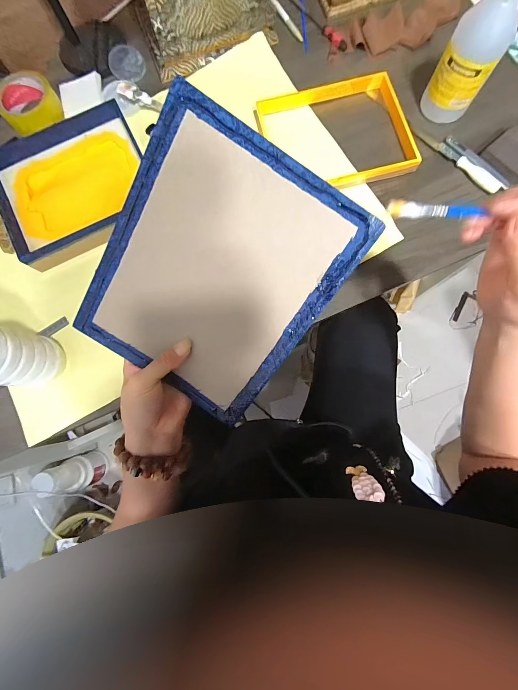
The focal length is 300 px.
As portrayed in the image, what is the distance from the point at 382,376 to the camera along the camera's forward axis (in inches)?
21.41

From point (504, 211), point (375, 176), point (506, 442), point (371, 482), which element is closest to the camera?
point (504, 211)

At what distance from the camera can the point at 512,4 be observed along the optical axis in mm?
382

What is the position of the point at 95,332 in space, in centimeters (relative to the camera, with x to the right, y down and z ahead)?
(-17.6, -1.3, 32.9)

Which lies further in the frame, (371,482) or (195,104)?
(371,482)

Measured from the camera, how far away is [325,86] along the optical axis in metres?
0.53

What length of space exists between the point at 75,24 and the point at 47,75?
0.10 meters

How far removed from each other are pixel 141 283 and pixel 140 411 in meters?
0.13

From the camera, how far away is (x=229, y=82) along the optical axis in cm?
53.3

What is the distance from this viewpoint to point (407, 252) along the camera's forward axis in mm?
488

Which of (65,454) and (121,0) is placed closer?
(121,0)

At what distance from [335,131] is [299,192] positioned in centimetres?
38.3

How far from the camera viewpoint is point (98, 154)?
0.52m

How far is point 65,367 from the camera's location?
0.49 meters

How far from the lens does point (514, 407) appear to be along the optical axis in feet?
1.07

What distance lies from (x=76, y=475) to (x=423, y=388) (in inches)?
49.67

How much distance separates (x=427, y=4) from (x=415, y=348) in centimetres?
91.3

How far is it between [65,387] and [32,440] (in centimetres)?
9.0

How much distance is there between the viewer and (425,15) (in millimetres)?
541

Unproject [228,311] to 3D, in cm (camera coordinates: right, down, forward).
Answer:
(-3.1, -3.4, 30.6)

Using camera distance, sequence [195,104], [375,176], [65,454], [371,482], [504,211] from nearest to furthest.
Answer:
[504,211]
[195,104]
[371,482]
[375,176]
[65,454]

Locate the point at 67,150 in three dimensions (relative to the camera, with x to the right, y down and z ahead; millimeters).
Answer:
(-325, -332, 519)

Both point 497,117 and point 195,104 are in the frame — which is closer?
point 195,104
